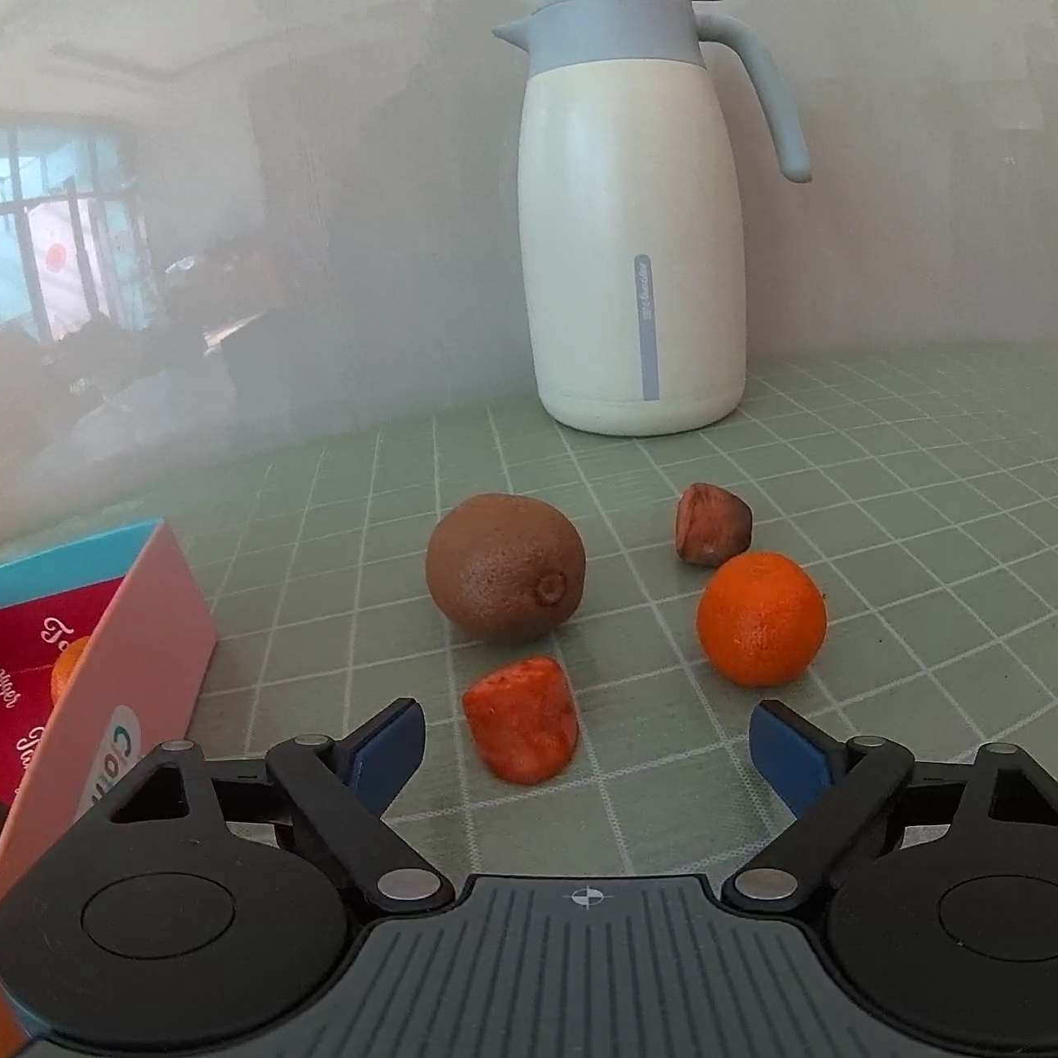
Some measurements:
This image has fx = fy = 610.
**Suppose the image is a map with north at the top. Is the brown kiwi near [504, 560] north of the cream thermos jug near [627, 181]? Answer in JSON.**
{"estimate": "no"}

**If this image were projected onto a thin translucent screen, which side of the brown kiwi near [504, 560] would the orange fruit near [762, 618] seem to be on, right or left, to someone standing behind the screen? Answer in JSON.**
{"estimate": "left"}

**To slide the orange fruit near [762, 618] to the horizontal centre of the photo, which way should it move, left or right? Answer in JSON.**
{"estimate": "left"}

